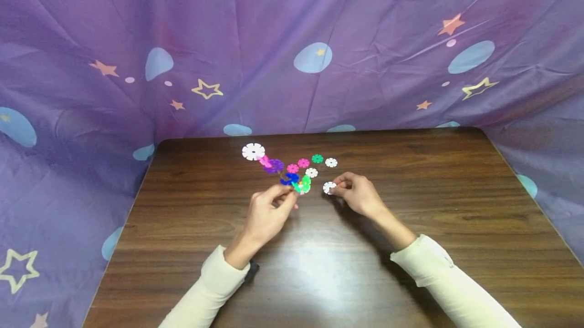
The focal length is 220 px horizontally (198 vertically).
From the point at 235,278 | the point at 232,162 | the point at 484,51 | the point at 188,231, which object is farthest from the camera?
the point at 232,162

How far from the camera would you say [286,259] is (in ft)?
1.60

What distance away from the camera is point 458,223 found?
1.676ft

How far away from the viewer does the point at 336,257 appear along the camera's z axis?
1.593 feet

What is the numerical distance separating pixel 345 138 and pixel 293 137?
159mm

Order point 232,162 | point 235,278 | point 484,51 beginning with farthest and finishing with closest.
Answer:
point 232,162 > point 484,51 > point 235,278

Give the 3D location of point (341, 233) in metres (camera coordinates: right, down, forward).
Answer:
(0.132, 0.176, 0.520)

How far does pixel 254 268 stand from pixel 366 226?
276 mm

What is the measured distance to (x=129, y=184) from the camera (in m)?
0.60

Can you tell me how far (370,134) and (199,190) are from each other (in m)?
0.54

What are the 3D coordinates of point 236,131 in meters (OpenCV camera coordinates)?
(-0.144, -0.112, 0.669)

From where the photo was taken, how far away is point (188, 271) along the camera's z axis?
483 millimetres

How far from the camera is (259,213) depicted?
371 mm

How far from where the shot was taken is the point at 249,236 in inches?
14.74

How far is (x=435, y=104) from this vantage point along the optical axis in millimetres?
553

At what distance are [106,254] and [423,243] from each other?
0.64 meters

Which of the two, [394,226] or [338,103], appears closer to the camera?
[394,226]

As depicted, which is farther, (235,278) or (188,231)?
(188,231)

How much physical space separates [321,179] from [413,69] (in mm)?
335

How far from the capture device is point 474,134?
0.67 metres

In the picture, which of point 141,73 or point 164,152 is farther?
point 164,152

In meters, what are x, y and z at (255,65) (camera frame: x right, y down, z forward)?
(-0.056, -0.217, 0.438)

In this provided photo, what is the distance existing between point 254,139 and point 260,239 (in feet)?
1.37
